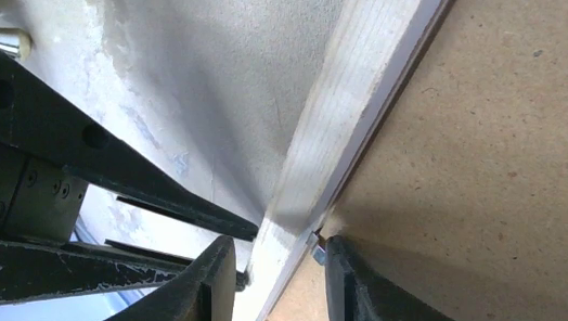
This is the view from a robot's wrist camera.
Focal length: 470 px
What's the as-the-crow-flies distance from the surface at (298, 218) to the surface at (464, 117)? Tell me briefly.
Close to 6.1 cm.
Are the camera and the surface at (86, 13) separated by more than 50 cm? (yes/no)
No
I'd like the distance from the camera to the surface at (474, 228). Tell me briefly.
It's 10.9 cm away.
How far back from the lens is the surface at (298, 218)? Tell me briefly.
14.3 cm from the camera.
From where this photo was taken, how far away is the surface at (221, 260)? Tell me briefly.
It's 11.5 cm away.
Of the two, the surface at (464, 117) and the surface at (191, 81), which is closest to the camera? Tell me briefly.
the surface at (464, 117)
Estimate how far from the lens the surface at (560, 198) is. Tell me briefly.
Close to 9.1 cm.
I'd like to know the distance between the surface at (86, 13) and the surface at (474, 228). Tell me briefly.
approx 22.9 cm
